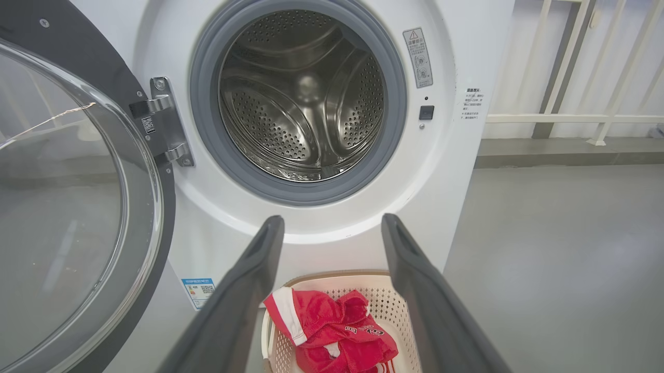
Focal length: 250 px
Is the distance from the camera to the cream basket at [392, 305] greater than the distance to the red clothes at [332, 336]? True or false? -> true
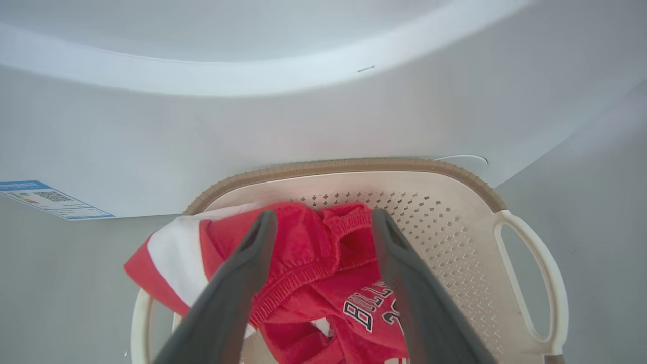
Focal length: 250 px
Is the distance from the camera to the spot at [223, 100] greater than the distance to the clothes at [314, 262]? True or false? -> false
